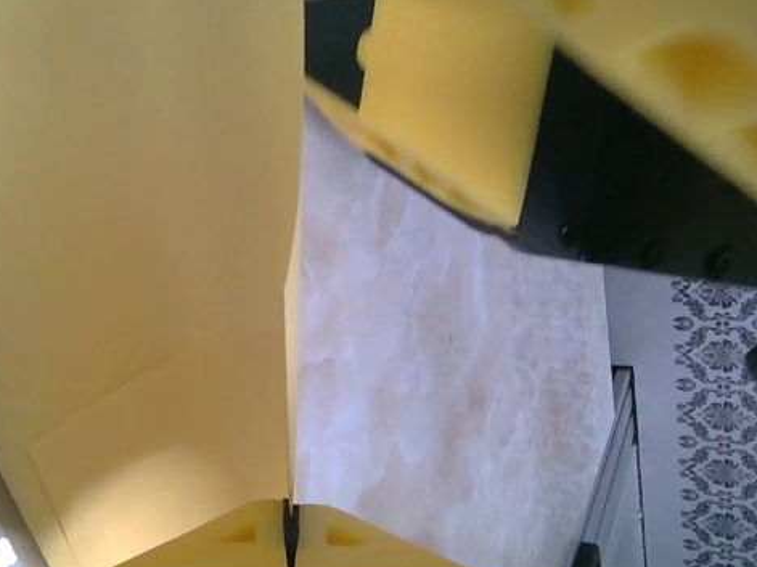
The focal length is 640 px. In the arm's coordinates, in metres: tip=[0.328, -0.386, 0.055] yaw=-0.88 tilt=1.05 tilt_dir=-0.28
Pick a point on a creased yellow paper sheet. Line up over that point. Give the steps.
Creased yellow paper sheet: pixel (57, 101)
Where the gripper would land: (122, 500)
Offset right in the picture: about -0.018 m
Offset up in the picture: about 0.067 m
Picture right, in the arm's axes = (cos(yaw), sin(yaw)) = (cos(-0.88), sin(-0.88)) = (0.637, -0.771)
Picture up, in the arm's axes = (-sin(yaw), cos(yaw)) = (0.771, 0.637)
Move = offset right * picture right + offset up * picture up = -0.018 * (0.637, -0.771) + 0.067 * (0.771, 0.637) = (0.040, 0.057) m
Target = tip + move = (0.328, -0.386) + (0.040, 0.057) = (0.368, -0.329) m
Distance to move = sqrt(0.040^2 + 0.057^2) = 0.070 m
Lined up already (within 0.02 m)? 0.070 >= 0.02, so no
